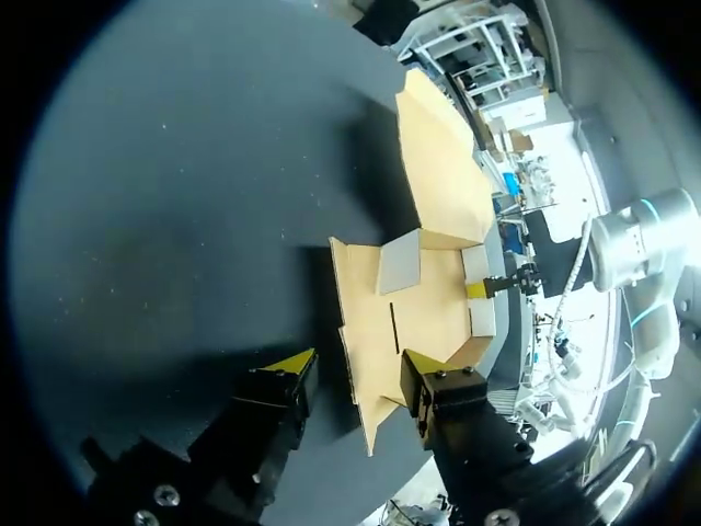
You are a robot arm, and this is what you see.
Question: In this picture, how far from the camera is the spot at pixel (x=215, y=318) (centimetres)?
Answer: 9.3 cm

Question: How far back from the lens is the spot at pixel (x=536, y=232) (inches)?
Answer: 9.1 in

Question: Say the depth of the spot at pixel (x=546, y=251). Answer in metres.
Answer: 0.222 m

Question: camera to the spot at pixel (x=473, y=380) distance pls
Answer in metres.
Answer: 0.074 m

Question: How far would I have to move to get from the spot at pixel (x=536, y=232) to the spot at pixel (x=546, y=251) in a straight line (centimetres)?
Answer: 2.7 cm

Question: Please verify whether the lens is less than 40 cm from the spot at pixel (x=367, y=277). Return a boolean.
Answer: true

